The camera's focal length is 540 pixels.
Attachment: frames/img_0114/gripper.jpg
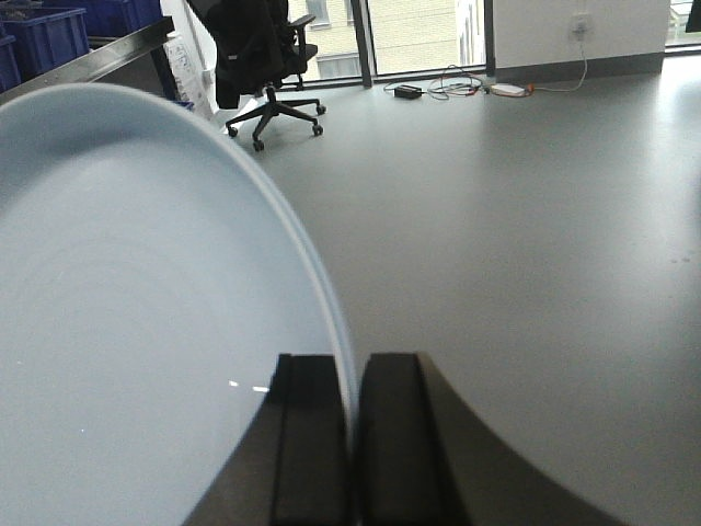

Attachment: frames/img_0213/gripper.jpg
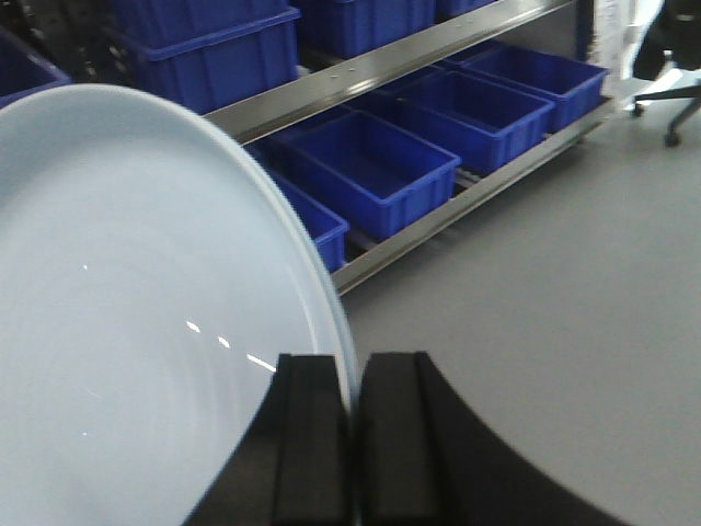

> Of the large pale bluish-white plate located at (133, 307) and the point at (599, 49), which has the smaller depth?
large pale bluish-white plate located at (133, 307)
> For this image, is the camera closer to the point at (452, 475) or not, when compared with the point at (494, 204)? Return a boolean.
true
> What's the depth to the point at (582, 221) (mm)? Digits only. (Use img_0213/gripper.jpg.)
1975
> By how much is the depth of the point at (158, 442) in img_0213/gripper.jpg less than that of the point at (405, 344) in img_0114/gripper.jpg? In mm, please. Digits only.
1393
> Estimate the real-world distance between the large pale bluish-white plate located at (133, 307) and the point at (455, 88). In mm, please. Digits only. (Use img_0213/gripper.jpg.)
2169
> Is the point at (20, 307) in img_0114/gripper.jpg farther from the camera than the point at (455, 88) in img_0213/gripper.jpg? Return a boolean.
false
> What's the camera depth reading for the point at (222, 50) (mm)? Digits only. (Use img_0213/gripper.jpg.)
1104
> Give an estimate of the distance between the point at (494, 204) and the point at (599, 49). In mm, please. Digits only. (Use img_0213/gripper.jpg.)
838
